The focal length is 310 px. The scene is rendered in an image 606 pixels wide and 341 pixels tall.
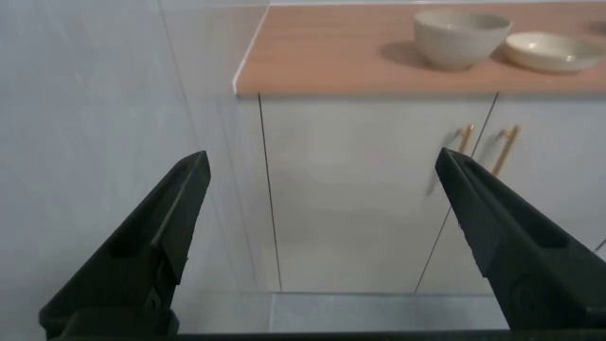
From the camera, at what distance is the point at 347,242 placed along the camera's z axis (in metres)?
0.720

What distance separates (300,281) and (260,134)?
1.620ft

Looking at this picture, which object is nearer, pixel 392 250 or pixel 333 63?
pixel 333 63

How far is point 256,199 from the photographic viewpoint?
62.5 centimetres

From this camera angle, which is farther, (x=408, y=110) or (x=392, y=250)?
(x=392, y=250)

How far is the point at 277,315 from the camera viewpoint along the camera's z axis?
35.95 inches

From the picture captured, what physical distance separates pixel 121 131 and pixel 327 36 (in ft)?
1.746

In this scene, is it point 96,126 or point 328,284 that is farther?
point 328,284

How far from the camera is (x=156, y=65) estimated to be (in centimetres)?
21.3

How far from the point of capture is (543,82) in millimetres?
455

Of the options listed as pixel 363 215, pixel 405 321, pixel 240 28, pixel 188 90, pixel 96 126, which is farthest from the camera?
pixel 405 321

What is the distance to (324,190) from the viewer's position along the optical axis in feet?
1.994

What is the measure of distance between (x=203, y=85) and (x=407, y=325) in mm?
904

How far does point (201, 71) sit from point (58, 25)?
17.1 centimetres

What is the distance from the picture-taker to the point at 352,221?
2.194ft

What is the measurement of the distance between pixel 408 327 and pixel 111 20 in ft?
3.296

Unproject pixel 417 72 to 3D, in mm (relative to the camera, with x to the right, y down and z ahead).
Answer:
(182, -160, 481)

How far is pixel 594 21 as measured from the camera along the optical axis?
771 mm

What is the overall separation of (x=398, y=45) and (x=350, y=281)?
603mm

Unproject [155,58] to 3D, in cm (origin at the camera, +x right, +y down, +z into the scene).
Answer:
(-10.2, -8.0, 21.1)

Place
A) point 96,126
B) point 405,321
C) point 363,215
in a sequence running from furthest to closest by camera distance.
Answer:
1. point 405,321
2. point 363,215
3. point 96,126

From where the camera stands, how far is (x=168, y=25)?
228mm

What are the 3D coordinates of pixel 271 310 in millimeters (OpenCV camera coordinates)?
(-92, 411, 916)
